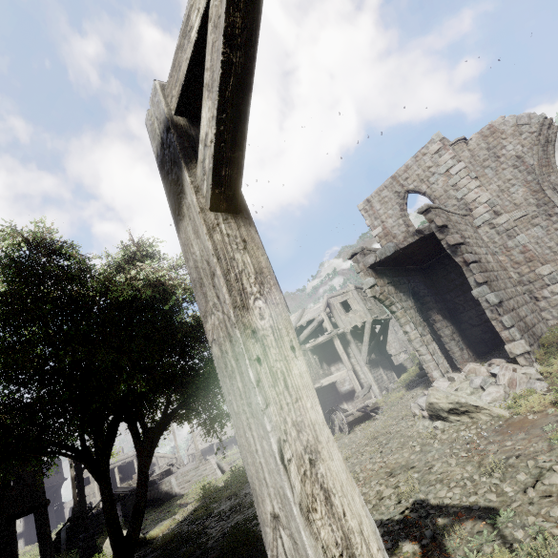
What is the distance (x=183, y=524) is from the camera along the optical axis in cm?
1442

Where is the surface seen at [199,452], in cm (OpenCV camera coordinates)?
(-771, 1686, 2990)

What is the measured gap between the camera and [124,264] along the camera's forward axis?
37.3 ft

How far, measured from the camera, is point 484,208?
14.8 meters

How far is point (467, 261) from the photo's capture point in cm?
1135

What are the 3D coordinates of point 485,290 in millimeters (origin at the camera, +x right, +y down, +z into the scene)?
(7194, 396, 10685)

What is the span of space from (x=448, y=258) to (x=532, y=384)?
9153 mm

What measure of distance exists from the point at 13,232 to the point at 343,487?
1253cm

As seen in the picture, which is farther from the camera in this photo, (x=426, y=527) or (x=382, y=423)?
(x=382, y=423)

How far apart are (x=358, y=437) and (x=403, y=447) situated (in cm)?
448

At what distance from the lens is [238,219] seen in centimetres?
146

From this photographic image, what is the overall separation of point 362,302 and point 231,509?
15.5 meters

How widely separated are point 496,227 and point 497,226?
0.08m

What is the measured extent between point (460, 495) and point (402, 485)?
160 centimetres

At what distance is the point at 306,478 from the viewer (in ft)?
3.32

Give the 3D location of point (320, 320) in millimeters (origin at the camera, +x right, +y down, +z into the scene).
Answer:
(2981, 3050, 22302)

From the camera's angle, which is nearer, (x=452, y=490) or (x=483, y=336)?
(x=452, y=490)

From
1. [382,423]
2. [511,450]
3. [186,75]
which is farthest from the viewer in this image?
[382,423]

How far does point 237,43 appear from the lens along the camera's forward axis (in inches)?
47.2

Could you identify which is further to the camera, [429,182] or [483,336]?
[429,182]

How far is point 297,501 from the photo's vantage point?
3.16 feet

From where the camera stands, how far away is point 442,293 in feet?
53.9

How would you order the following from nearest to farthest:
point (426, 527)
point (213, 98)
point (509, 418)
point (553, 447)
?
point (213, 98), point (426, 527), point (553, 447), point (509, 418)
